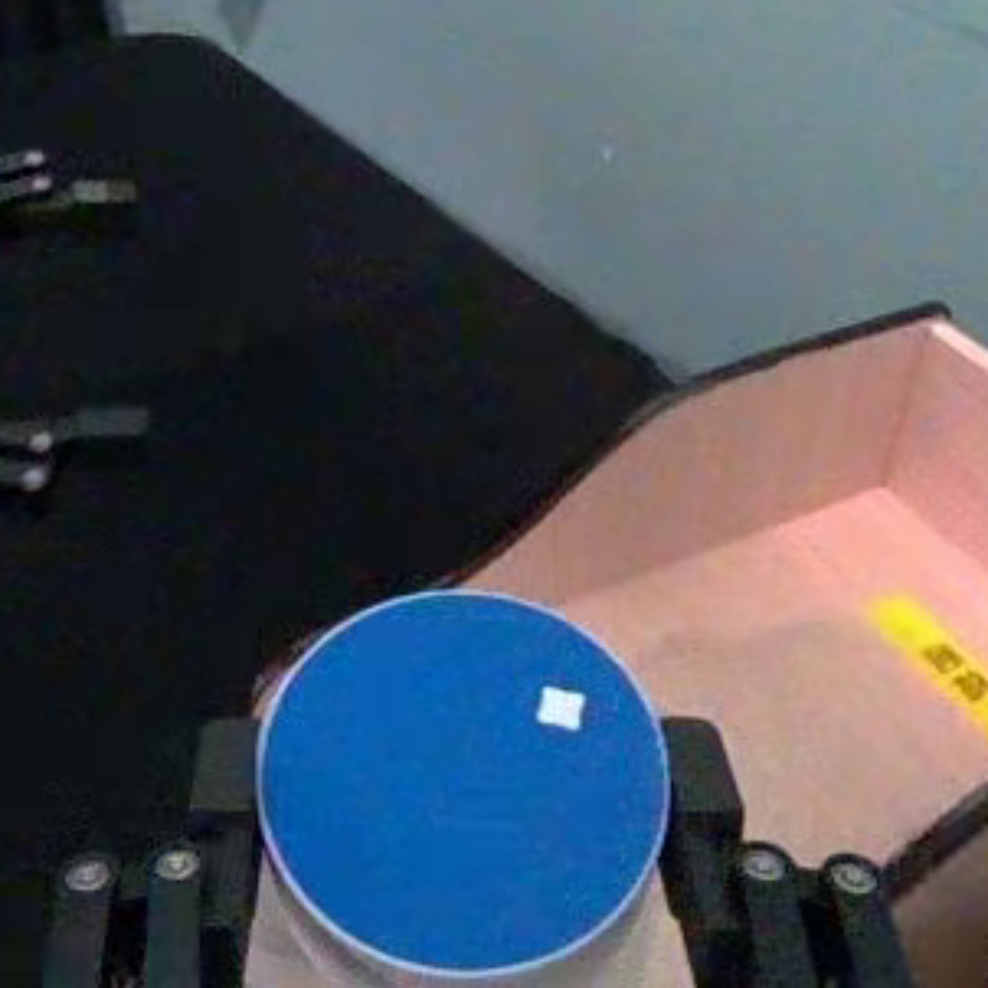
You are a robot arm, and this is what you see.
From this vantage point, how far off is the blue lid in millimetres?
145 millimetres
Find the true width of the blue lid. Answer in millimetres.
46 millimetres
